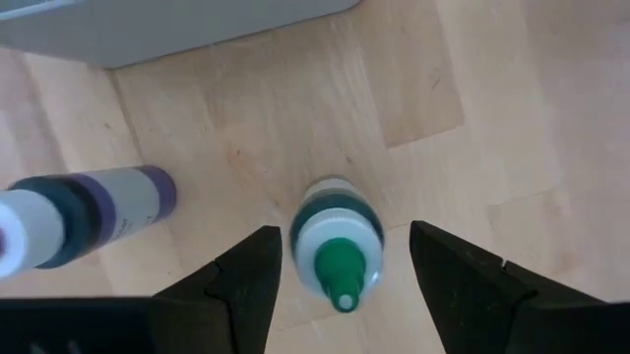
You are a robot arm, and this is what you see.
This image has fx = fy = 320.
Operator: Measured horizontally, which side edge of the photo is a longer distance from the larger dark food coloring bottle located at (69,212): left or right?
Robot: right
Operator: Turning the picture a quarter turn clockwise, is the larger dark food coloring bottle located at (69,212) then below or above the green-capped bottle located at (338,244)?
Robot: above
